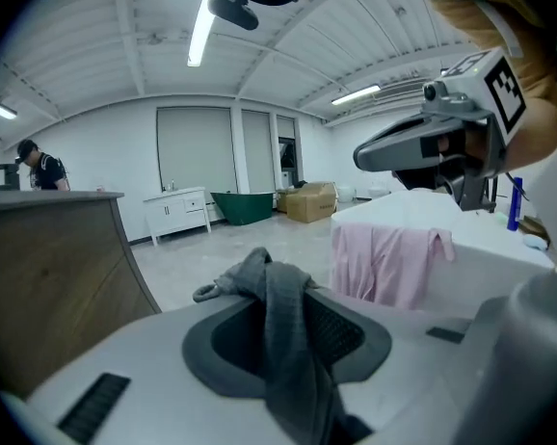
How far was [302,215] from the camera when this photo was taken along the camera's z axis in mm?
2477

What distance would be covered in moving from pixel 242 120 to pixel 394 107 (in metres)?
3.665

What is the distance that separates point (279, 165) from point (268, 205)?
1287 millimetres

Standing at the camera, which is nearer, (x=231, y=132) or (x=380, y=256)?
(x=380, y=256)

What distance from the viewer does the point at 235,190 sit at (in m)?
3.197

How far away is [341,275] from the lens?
46.1 cm

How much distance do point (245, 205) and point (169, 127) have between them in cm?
221.5

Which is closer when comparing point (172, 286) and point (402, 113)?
point (172, 286)

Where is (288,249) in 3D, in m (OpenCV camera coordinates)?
(0.109, 0.300, 1.568)

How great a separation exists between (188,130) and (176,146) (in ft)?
1.346

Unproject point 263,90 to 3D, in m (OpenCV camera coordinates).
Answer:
(-0.349, -2.943, 2.566)

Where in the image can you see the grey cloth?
(294, 361)

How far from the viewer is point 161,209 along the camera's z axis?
1.954 meters

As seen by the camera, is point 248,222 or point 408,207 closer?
point 408,207

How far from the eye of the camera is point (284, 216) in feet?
10.005

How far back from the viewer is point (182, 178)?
2.535 meters

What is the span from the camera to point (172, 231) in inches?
82.88

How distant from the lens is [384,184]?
3281 millimetres
